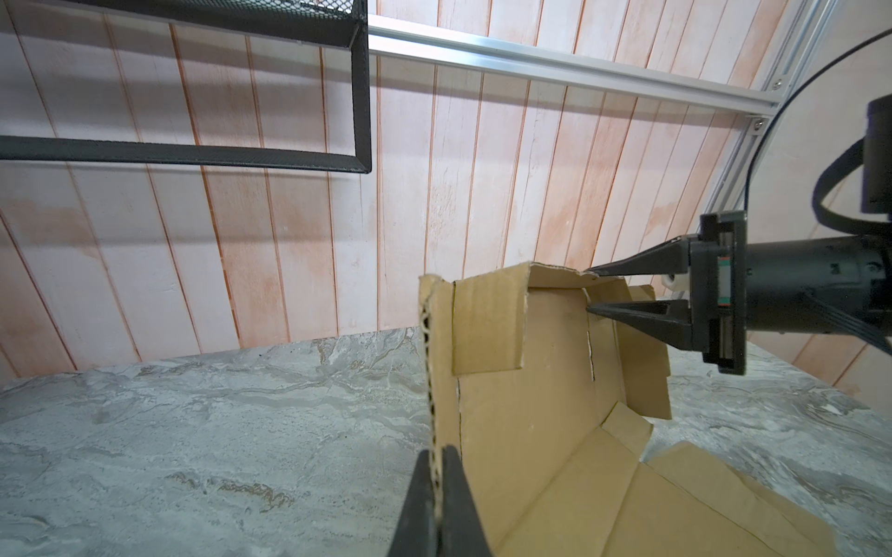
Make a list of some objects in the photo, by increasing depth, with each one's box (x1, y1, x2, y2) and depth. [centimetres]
silver aluminum rail: [369, 15, 783, 117]; 35.0 cm
silver aluminum rail: [705, 0, 838, 213]; 53.4 cm

